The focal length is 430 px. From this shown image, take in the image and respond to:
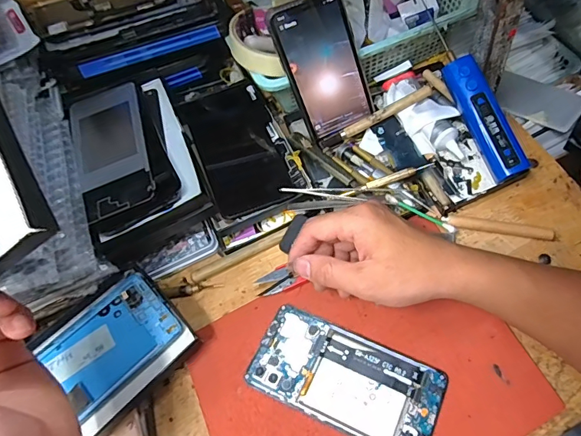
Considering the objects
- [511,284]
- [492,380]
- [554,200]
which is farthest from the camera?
[554,200]

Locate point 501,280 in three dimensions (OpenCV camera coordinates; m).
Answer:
(0.155, 0.046, 0.295)

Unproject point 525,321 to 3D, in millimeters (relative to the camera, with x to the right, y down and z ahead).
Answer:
(175, 77, 299)

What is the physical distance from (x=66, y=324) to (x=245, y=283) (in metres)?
0.146

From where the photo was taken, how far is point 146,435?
366 millimetres

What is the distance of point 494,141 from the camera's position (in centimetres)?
38.1

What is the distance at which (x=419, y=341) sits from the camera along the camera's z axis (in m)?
0.353

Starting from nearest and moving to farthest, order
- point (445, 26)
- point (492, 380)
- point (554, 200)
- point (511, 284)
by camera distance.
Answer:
point (511, 284)
point (492, 380)
point (554, 200)
point (445, 26)

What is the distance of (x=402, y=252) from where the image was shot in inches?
12.09

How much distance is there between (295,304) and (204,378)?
9.3cm

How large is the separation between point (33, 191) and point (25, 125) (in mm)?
201

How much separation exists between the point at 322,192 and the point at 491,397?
228 mm

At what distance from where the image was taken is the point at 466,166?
0.420 meters

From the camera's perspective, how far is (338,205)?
0.420m

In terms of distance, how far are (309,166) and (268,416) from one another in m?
0.237

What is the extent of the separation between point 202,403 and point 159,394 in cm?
3.7

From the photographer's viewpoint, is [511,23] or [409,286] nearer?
[409,286]

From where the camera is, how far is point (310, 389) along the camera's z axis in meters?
0.351

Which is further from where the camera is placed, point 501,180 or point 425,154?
point 425,154

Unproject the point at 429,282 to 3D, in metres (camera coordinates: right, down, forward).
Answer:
(0.103, 0.047, 0.303)

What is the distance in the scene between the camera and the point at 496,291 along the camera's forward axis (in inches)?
11.70

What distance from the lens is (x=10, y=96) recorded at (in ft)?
1.315

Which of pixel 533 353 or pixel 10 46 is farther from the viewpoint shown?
pixel 10 46
